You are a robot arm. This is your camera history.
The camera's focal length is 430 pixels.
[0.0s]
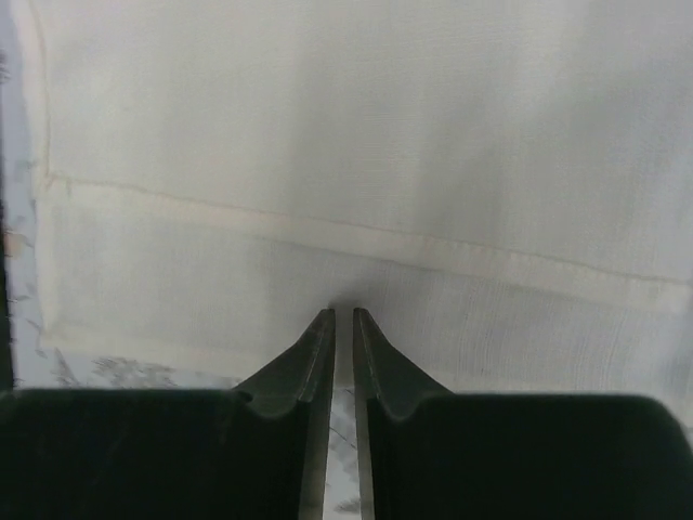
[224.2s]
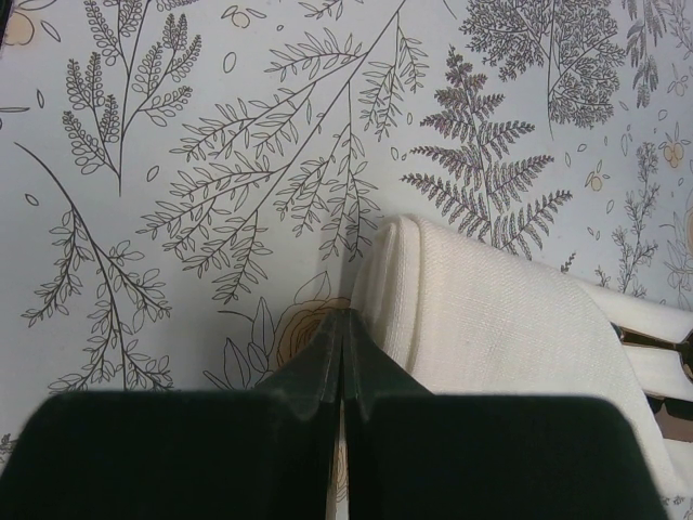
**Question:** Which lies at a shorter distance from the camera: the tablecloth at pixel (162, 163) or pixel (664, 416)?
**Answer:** The tablecloth at pixel (162, 163)

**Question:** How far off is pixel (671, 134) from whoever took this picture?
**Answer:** 23.6 cm

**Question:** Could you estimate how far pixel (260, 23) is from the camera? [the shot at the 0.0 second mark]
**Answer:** 14.4 cm

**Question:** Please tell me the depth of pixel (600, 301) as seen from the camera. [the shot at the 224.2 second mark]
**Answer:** 19.6 cm

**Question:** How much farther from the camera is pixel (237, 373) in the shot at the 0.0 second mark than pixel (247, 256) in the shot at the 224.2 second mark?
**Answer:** 2.4 cm

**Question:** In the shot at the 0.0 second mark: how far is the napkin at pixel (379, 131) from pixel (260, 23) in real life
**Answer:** 5.6 cm

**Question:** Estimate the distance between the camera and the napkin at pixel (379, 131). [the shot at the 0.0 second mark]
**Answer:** 13.9 cm

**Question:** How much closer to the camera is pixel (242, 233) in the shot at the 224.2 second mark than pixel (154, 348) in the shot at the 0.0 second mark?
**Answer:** 3.2 cm

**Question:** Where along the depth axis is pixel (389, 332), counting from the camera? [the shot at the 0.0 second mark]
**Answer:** 15.0 cm

